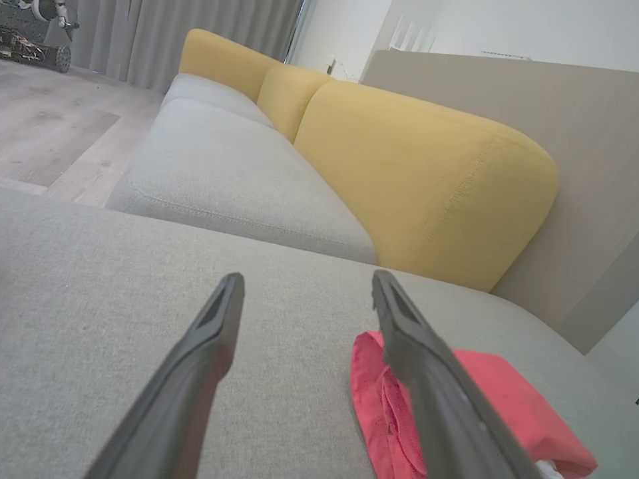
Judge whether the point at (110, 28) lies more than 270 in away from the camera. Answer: nope
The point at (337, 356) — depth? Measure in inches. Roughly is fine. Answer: I'd say 12 in.
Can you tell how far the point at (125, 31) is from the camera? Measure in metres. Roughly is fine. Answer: The depth is 2.89 m.
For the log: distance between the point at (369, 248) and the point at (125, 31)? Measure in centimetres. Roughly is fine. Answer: About 343 cm.
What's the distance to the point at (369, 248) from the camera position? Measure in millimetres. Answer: Maybe 761 mm.
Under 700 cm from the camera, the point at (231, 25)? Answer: yep
